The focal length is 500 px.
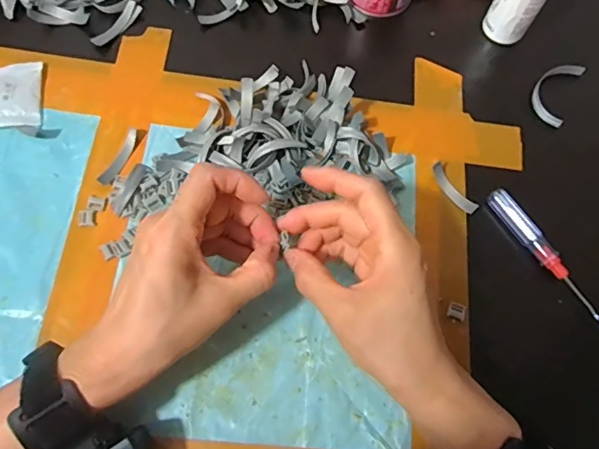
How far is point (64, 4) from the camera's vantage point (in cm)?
45.6

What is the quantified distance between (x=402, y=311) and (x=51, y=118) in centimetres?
32.4

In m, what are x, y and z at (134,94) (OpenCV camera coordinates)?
(-0.139, -0.110, 0.424)

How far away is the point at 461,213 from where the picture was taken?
1.299 feet

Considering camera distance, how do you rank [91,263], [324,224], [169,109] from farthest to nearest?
[169,109]
[91,263]
[324,224]

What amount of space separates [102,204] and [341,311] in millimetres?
213

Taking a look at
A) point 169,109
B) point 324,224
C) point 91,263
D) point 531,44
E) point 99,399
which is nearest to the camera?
point 99,399

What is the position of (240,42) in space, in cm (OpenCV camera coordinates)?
(-5.5, -17.0, 46.9)

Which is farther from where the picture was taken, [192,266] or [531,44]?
[531,44]

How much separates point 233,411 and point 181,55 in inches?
12.10

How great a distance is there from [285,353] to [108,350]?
0.123 meters

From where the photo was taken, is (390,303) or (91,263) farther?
(91,263)

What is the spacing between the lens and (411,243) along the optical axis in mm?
284

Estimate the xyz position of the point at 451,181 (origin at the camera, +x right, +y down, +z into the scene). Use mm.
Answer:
(126, -35, 414)

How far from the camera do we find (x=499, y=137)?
42.6cm

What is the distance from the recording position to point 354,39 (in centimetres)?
50.9

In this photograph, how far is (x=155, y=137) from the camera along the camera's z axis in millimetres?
414

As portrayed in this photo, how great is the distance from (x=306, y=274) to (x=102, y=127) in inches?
8.93

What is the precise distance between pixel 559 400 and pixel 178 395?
1.206ft

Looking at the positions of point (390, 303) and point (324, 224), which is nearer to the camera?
point (390, 303)

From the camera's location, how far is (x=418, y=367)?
281mm

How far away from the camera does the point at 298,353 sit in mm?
355

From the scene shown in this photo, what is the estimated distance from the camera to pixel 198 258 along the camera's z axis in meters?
0.284
